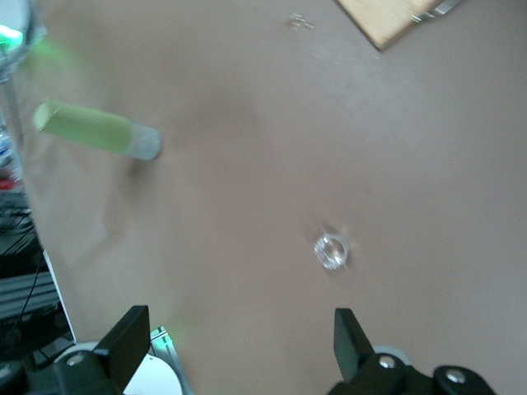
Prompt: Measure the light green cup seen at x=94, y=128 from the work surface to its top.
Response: Around 23.7 cm

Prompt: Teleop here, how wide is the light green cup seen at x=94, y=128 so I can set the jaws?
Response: Around 6.7 cm

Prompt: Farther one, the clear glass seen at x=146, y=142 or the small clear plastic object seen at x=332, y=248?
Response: The clear glass

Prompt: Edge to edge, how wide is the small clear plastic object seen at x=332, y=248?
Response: Around 5.8 cm

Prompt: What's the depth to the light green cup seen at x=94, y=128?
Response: Around 54.0 cm

